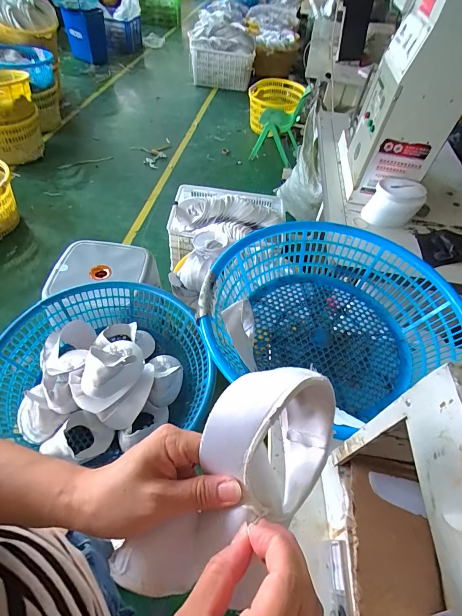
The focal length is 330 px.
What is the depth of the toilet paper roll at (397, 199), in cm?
93.6
